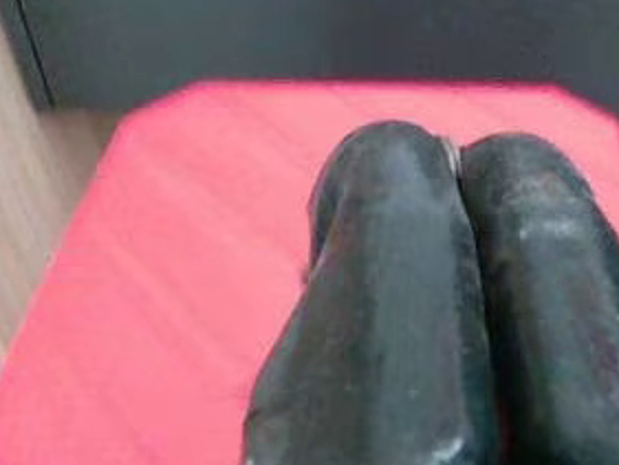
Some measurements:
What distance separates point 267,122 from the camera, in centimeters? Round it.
45 cm

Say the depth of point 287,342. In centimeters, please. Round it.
6 cm

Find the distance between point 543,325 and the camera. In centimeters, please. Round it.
6 cm

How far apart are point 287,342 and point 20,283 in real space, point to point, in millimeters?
833 mm

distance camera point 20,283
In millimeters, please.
854 mm

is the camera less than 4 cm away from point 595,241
no

